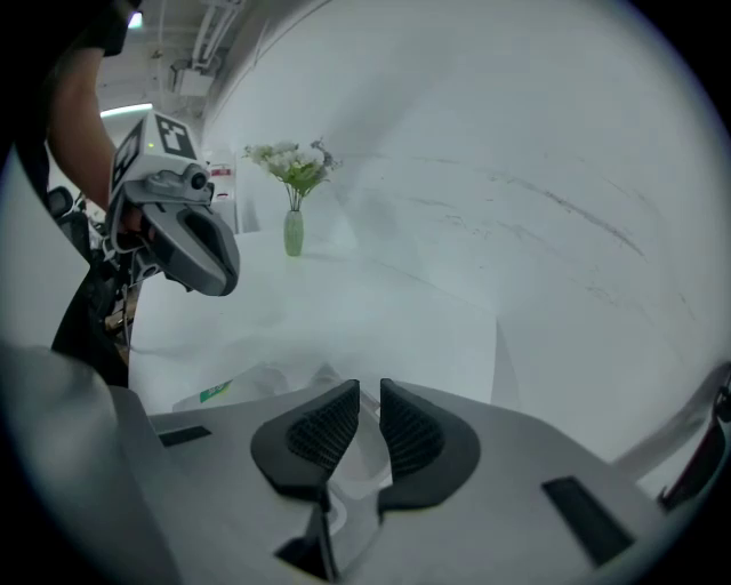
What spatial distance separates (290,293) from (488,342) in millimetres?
425

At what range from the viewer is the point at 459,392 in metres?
0.208

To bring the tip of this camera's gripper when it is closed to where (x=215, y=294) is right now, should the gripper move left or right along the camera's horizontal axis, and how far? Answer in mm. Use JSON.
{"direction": "left", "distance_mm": 121}

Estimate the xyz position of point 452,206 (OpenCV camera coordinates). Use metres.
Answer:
(0.216, -0.219, 0.384)

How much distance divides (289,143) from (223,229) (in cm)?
35.4

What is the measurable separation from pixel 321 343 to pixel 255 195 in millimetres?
1355

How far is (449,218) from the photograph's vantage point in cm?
40.0

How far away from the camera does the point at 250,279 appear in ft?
1.204

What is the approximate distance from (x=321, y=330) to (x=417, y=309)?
0.692ft

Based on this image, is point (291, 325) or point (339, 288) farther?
point (339, 288)

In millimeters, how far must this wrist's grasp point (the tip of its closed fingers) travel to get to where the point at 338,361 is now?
136

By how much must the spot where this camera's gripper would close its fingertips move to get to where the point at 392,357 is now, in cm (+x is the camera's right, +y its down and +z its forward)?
(4.5, 4.4, 14.6)

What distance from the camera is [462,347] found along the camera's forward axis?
0.938 ft

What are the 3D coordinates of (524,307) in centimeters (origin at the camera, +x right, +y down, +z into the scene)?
(39.8, 3.7, 34.7)

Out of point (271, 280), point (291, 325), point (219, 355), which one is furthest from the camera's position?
point (271, 280)

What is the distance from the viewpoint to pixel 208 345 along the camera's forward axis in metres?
0.195

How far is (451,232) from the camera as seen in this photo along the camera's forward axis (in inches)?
16.05

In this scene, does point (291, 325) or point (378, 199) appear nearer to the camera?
point (291, 325)

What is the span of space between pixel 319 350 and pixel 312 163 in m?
0.400

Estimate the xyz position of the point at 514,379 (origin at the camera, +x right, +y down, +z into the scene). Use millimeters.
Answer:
(455, 269, 405)

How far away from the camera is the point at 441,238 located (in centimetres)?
42.8

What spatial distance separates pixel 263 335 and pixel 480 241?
49.6 cm

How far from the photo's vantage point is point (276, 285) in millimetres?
366

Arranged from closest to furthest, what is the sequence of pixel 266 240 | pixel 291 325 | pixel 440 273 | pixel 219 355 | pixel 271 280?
pixel 219 355, pixel 291 325, pixel 271 280, pixel 440 273, pixel 266 240

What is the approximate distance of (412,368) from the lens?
9.39 inches

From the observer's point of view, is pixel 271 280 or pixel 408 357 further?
pixel 271 280

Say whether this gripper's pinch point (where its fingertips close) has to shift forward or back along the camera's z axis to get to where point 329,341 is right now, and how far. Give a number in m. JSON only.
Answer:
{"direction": "forward", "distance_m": 0.154}
